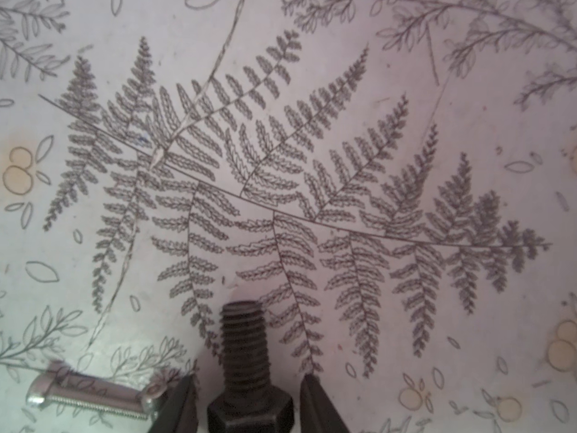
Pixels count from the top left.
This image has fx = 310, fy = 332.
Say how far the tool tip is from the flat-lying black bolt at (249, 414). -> ~0.5 cm
